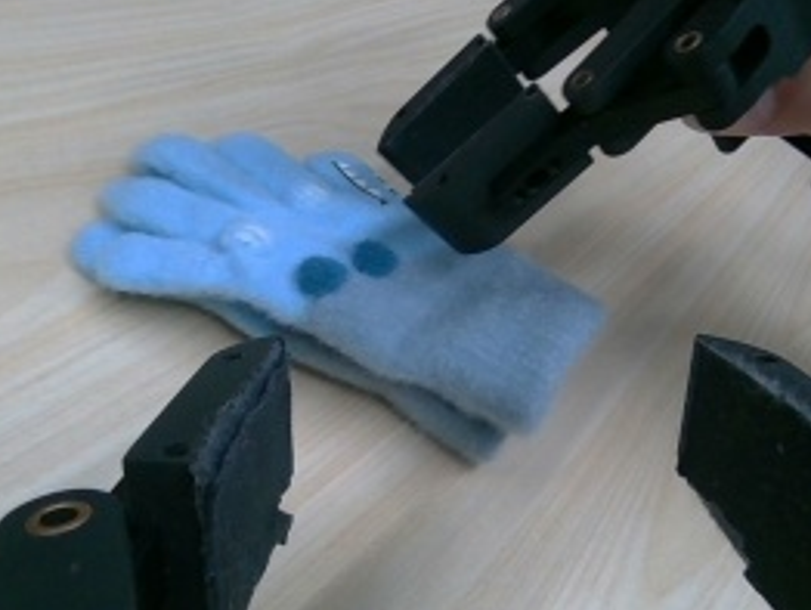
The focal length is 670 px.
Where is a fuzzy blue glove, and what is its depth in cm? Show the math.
Location: (273, 239)
Endpoints: (134, 176), (562, 378)
Size in pixels = √((562 - 134)² + (378 - 176)²) = 473 px
Actual size ≈ 13.0 cm
Distance = focal length · actual size / size in pixels = 670 · 13.0 / 473 = 18.4 cm
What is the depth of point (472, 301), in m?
0.18
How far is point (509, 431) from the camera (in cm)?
18.7
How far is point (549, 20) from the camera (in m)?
0.17
